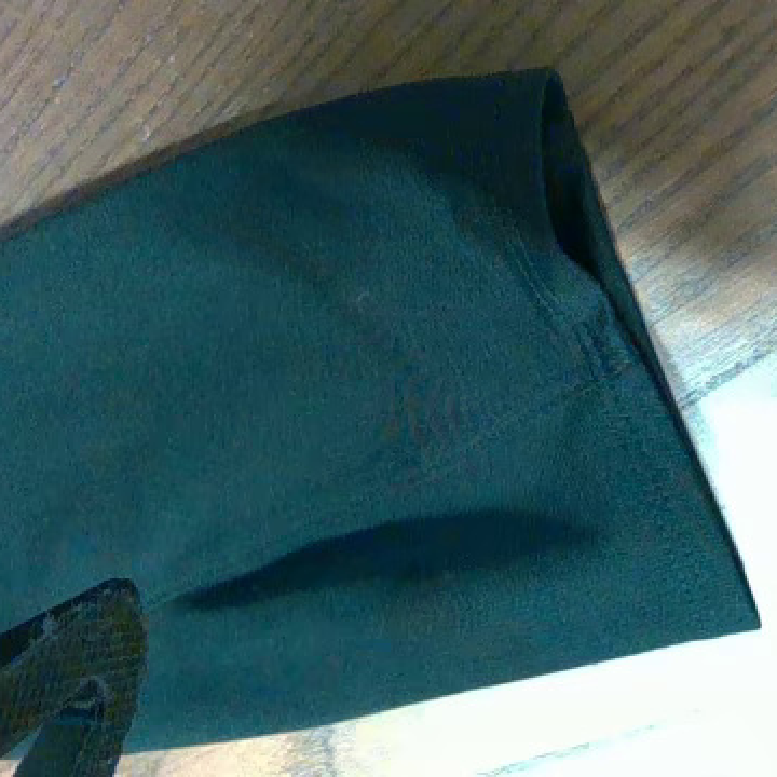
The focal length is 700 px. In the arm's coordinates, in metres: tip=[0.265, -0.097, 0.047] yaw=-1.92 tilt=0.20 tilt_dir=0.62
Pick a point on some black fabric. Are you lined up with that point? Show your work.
Black fabric: pixel (275, 396)
Spot straight below the gripper: (534, 462)
Gap right in the image ≈ -0.059 m
Gap up in the image ≈ 0.011 m
Image right, in the arm's axes = (cos(yaw), sin(yaw)) = (cos(-1.92), sin(-1.92)) = (-0.342, -0.940)
Image up, in the arm's axes = (-sin(yaw), cos(yaw)) = (0.940, -0.342)
Move = gap right × image right + gap up × image up = -0.059 × (-0.342, -0.940) + 0.011 × (0.940, -0.342) = (0.031, 0.052) m
Target = tip + move = (0.265, -0.097) + (0.031, 0.052) = (0.296, -0.045) m
Length of the move = √(0.031² + 0.052²) = 0.061 m
Lined up (within 0.02 m)? 0.061 ≥ 0.02, so no
